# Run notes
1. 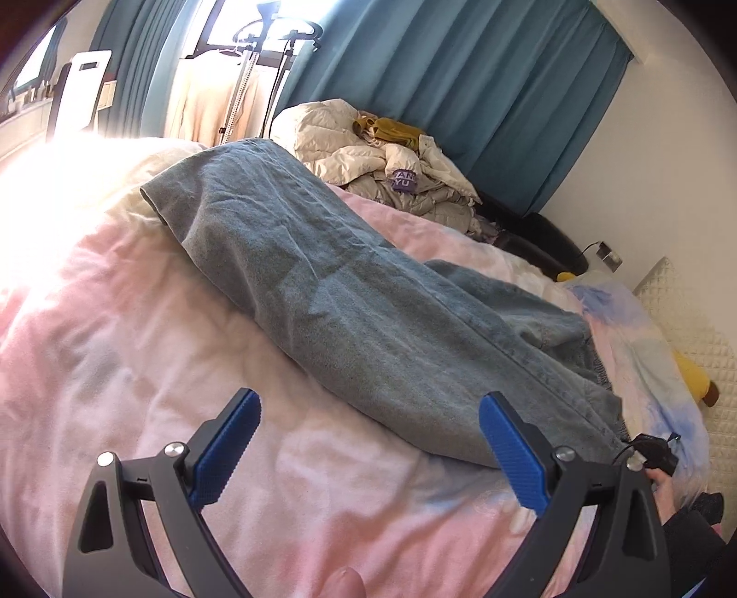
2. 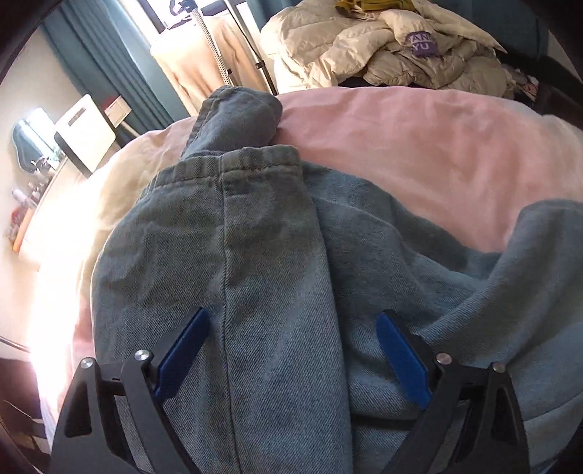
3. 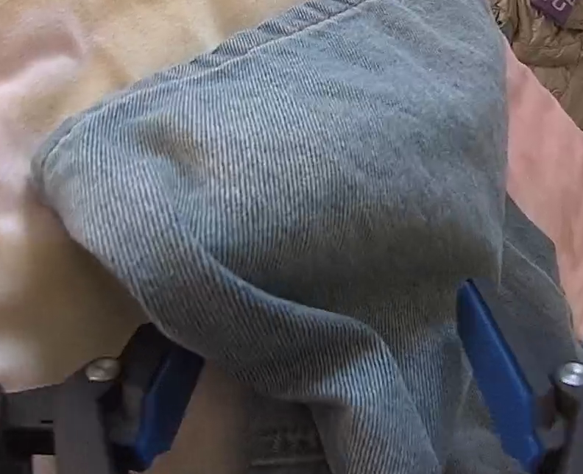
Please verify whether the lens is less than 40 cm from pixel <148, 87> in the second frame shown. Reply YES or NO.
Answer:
NO.
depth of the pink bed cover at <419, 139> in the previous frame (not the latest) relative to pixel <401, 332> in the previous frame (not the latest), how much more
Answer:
6.5 cm.
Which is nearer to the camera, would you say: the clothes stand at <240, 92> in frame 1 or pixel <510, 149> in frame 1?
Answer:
The clothes stand at <240, 92> in frame 1.
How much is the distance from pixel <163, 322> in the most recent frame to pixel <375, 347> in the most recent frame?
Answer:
4.6 cm.
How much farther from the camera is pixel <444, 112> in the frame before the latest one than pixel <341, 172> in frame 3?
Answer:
5.2 cm.
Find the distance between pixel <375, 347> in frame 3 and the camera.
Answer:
9.9 cm.
